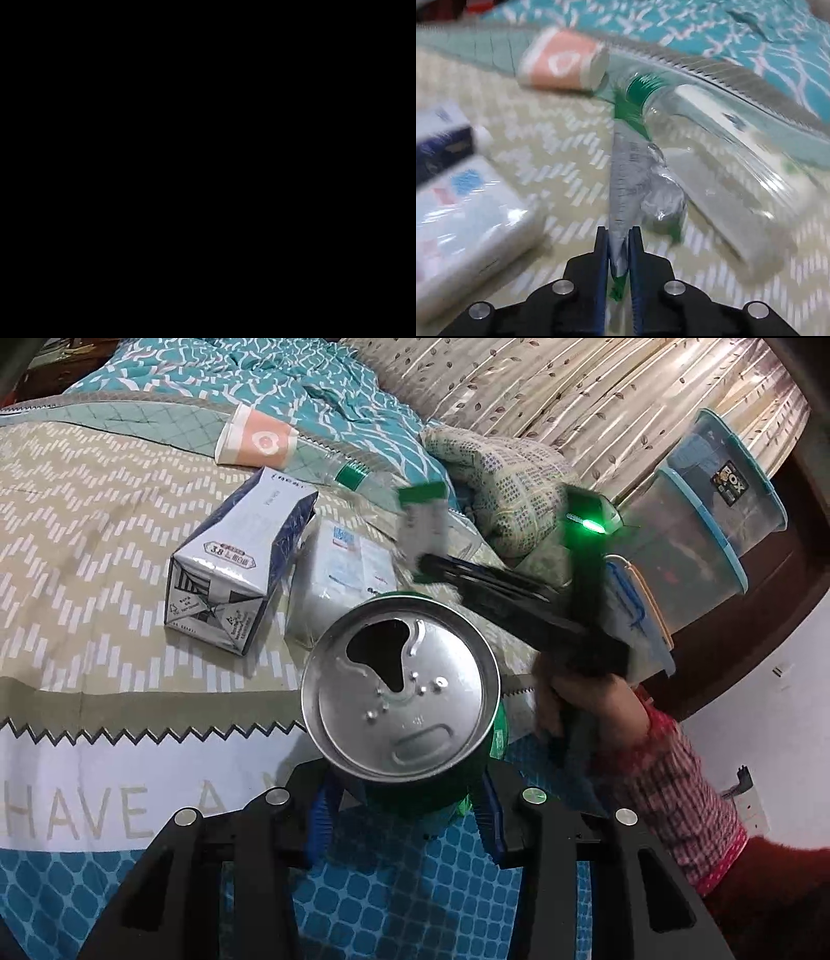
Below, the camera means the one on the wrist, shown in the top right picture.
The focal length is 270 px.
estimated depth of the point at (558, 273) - 13.9 centimetres
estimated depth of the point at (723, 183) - 16.0 centimetres
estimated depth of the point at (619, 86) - 23.9 centimetres
